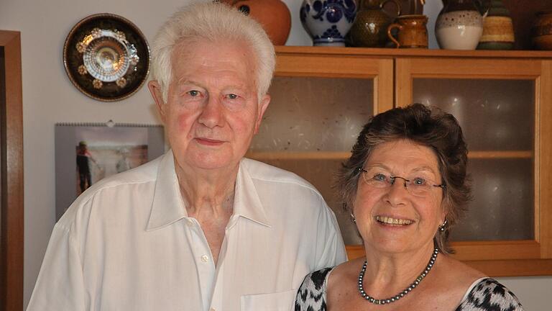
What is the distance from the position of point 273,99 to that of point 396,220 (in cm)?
116

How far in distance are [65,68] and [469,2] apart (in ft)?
5.40

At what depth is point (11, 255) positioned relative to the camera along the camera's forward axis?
8.59 feet

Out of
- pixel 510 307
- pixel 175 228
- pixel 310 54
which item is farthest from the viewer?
pixel 310 54

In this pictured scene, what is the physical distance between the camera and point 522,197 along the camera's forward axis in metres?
2.60

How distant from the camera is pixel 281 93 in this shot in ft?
8.06

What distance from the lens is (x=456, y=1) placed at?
254 cm

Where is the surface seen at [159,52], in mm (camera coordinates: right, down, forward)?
(-271, -239, 1508)

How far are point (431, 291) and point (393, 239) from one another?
14 centimetres

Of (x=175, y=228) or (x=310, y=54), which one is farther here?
(x=310, y=54)

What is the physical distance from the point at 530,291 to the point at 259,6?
1.82 meters

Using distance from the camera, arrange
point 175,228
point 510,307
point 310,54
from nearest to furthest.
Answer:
1. point 510,307
2. point 175,228
3. point 310,54

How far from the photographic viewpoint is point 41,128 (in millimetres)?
2672

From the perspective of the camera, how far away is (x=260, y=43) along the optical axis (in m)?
1.53

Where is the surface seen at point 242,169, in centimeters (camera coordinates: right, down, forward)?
(-8, 4, 165)

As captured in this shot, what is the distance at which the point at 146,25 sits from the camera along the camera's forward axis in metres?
2.77

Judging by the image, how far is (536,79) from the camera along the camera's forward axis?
2.54 m

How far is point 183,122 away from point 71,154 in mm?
1385

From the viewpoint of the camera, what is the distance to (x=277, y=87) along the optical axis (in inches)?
96.3

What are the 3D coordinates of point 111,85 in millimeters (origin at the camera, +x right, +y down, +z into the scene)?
(-690, -293, 2719)

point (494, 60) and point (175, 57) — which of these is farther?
point (494, 60)

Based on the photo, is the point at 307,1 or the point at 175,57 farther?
the point at 307,1

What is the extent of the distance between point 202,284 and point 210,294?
3 centimetres
